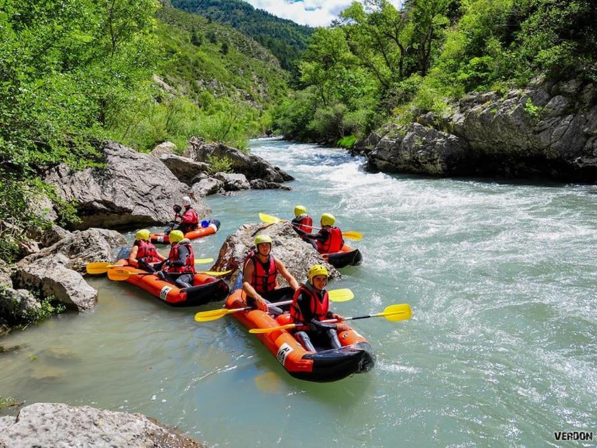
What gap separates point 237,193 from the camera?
53.7 feet

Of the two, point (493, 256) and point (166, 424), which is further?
point (493, 256)

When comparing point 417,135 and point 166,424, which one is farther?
point 417,135

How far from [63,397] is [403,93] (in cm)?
2221

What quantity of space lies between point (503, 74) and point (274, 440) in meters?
16.4

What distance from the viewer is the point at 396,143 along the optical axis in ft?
58.6

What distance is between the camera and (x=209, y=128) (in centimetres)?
2178

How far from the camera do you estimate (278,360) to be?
464 cm

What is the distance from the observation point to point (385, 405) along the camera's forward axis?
160 inches

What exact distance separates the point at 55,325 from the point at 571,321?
6.86m

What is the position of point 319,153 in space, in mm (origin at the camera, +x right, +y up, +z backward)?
(1354, 4537, -27200)

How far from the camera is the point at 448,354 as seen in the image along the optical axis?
485 cm

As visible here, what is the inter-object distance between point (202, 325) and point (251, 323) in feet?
3.01

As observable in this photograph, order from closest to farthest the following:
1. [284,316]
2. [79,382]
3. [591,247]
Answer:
[79,382], [284,316], [591,247]

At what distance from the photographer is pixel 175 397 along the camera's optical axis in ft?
13.9

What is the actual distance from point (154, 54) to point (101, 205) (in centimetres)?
812

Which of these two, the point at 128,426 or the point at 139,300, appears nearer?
the point at 128,426

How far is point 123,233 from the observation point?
36.2 feet

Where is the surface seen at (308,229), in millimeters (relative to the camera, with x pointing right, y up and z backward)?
(222, -125, -8929)

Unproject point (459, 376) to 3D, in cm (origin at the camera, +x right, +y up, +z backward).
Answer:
(171, -161, -445)

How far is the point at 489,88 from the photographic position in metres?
16.2

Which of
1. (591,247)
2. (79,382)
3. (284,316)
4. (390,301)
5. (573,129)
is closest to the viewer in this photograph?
(79,382)

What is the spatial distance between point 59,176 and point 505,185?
13600mm
